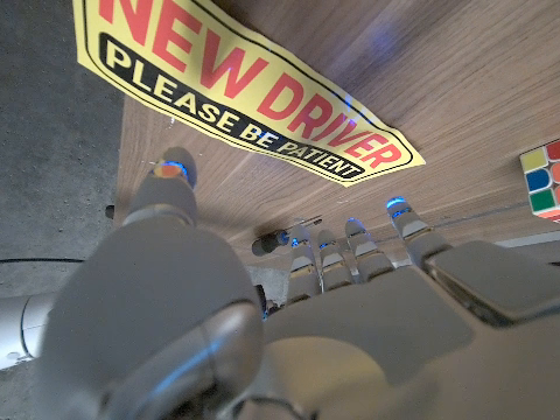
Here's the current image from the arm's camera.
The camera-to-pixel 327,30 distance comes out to 14.8 cm.
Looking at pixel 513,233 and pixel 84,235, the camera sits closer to pixel 513,233.
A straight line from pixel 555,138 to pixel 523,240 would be 35.1 cm long.
